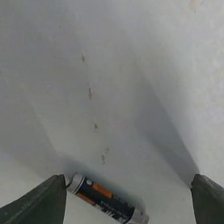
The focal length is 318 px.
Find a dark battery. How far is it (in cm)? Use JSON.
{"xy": [108, 202], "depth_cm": 15.1}
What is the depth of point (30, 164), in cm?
15.0
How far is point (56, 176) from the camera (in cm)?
14.3
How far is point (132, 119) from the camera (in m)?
0.140
